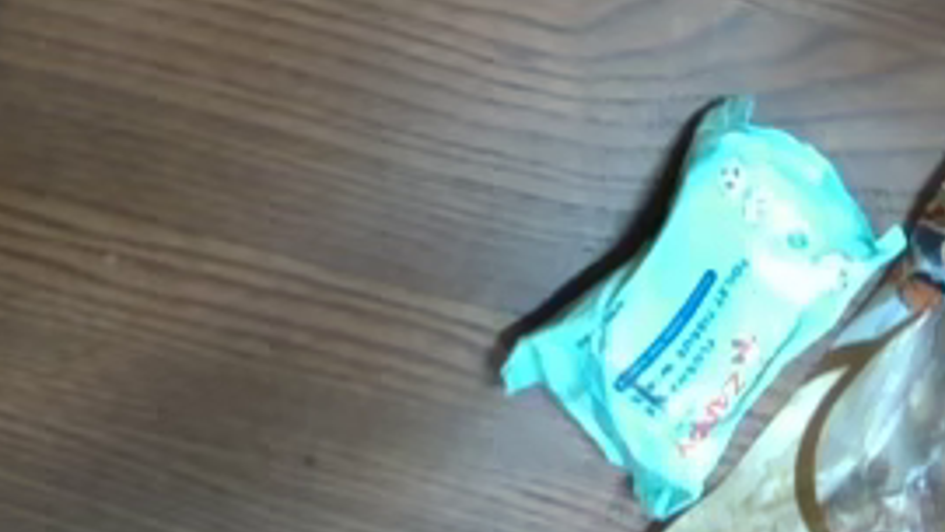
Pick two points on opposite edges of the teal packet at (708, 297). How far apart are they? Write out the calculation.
Real span ≈ 11.6 cm
Opposite edges: (594, 436), (824, 158)
Apparent span = √((824 − 594)² + (436 − 158)²) = 361 px
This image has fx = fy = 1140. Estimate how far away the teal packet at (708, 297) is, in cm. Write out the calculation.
Distance from the camera = focal length × real span / apparent span = 1140 × 11.6 / 361 = 36.6 cm
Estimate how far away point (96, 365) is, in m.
0.374
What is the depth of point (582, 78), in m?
0.387
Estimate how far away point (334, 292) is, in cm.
37.9
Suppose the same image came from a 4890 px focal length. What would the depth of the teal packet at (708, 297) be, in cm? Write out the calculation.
Distance from the camera = focal length × real span / apparent span = 4890 × 11.6 / 361 = 157.1 cm
